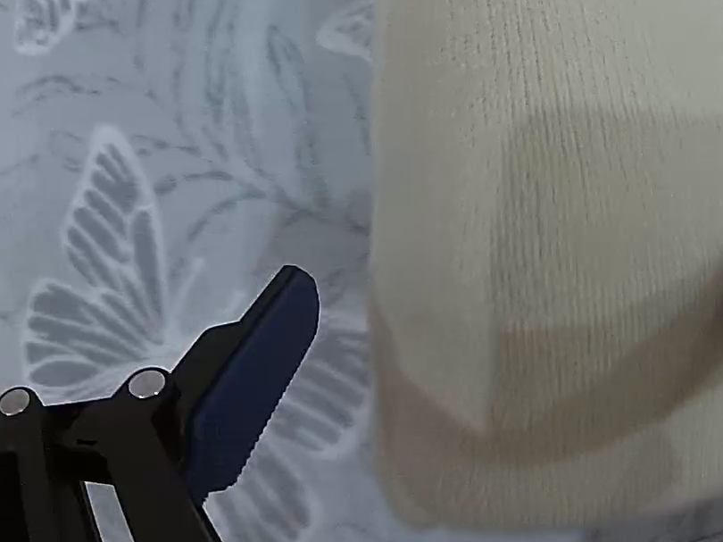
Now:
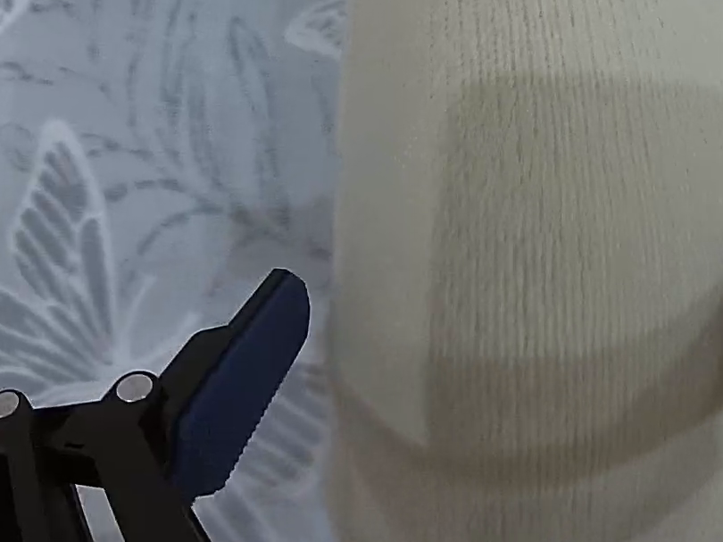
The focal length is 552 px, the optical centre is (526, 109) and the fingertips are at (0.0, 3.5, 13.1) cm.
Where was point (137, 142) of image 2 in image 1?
[185, 139]
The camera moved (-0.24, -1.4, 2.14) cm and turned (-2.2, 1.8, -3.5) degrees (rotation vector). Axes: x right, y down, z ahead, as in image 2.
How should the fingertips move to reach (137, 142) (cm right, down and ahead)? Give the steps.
Same point in image 1: (185, 139)
Lens distortion: too large to triangulate
Depth: about 14.9 cm
Right of the camera: about -12.8 cm
Down from the camera: about 1.1 cm
From the fingertips = (right, down, depth) - fingertips = (-12.8, 1.1, 14.9) - (0.0, 3.5, 13.1) = (-12.8, -2.4, 1.8) cm
Between the fingers? no
